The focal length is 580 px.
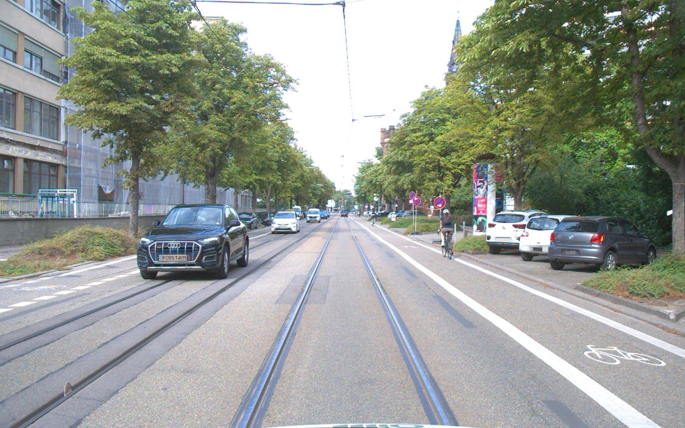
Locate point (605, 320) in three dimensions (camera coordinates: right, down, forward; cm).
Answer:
(386, 157, 863)

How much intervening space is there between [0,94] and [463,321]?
131ft

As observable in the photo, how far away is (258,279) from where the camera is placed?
41.8ft

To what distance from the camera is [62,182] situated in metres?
44.6

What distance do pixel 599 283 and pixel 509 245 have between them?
10.2m

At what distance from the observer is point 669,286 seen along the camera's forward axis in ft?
35.1

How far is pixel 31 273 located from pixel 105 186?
119 feet

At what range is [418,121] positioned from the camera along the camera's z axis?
44.5 m

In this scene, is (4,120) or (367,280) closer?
(367,280)

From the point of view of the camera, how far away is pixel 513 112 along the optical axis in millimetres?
23403

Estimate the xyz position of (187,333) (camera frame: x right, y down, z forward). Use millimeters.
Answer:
(-1993, 1456, 7163)

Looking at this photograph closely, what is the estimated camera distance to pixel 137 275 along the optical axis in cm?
1389

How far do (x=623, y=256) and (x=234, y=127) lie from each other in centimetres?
2529

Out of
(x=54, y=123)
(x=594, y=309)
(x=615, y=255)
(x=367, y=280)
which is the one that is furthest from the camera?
(x=54, y=123)

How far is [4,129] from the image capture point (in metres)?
36.8

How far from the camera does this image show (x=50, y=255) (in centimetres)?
1742

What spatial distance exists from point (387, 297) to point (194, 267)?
4.89 metres

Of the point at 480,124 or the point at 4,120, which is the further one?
the point at 4,120

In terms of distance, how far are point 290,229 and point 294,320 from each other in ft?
105

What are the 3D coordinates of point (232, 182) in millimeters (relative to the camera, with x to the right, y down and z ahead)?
(-11188, -2633, 55692)

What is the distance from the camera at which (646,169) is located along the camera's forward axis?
20380mm

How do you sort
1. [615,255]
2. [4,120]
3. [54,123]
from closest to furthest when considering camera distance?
[615,255] → [4,120] → [54,123]

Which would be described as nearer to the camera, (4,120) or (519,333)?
(519,333)
